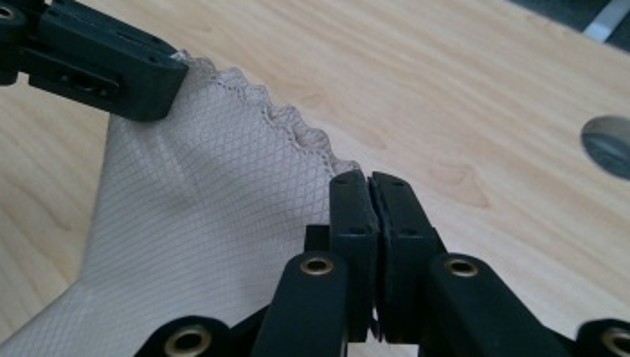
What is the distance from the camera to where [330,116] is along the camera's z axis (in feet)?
0.818

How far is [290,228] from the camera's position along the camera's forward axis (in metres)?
0.116

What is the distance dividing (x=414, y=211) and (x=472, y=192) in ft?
0.482

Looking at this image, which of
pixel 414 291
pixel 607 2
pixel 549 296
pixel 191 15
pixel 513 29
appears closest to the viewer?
pixel 414 291

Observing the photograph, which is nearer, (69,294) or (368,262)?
(368,262)

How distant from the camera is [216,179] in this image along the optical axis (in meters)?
0.122

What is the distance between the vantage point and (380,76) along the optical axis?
0.872ft

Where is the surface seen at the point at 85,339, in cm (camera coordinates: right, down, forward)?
(-10.5, 7.4, 18.1)

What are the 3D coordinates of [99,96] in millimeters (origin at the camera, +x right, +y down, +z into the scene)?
(-66, -25, 125)

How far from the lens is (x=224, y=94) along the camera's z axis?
12.5 centimetres

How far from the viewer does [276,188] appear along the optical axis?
0.112 metres

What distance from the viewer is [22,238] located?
0.213 metres

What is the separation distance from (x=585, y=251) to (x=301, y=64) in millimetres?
206

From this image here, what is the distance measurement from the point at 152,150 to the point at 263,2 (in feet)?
0.745

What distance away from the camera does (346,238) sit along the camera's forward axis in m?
0.076

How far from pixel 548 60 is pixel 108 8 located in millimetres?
332

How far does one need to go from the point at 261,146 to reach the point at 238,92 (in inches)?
0.90

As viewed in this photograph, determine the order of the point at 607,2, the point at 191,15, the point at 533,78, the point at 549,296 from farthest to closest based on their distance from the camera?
the point at 607,2
the point at 191,15
the point at 533,78
the point at 549,296

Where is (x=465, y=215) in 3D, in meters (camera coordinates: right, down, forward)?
(0.082, 0.020, 0.208)

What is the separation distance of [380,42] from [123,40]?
0.658 ft

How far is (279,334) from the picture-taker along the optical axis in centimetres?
5.5

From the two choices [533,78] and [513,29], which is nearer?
[533,78]
